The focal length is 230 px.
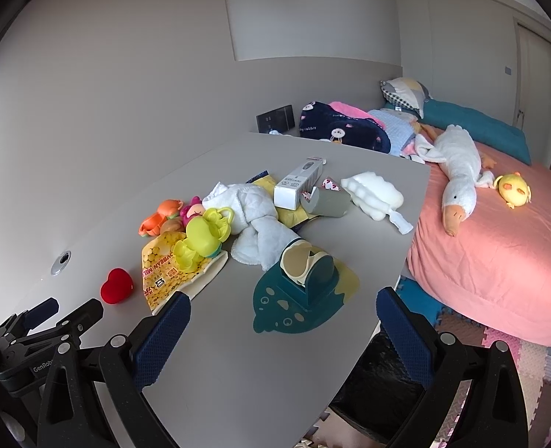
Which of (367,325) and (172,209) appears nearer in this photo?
(367,325)

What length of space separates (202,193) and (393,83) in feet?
6.09

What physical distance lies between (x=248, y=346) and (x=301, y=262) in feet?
0.28

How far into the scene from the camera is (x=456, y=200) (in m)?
0.58

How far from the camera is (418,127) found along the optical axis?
1245 millimetres

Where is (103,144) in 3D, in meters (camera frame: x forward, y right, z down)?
(0.333, -0.344, -0.158)

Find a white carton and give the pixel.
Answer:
(299, 183)

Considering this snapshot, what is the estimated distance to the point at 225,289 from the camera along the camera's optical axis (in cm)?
21.7

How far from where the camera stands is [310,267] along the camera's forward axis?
16.8cm

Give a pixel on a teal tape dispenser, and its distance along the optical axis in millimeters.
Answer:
(304, 290), 181 millimeters

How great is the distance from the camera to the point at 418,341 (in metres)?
0.06

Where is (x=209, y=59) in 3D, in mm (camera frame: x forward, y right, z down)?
(434, -166, -408)

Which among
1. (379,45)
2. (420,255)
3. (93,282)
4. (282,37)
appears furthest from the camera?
(379,45)

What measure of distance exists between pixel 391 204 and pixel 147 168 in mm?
473

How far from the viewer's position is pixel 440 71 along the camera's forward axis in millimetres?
1644

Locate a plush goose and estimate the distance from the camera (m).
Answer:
[456,172], 0.687 m

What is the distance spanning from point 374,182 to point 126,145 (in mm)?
464

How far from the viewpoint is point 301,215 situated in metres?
0.27

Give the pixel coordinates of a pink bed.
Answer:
(504, 257)

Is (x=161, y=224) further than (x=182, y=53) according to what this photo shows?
No

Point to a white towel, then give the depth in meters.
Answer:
[253, 223], 0.241 meters

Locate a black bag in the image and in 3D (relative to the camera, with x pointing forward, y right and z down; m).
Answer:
(378, 385), at (0.602, 0.368, 0.586)

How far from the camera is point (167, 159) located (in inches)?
18.34
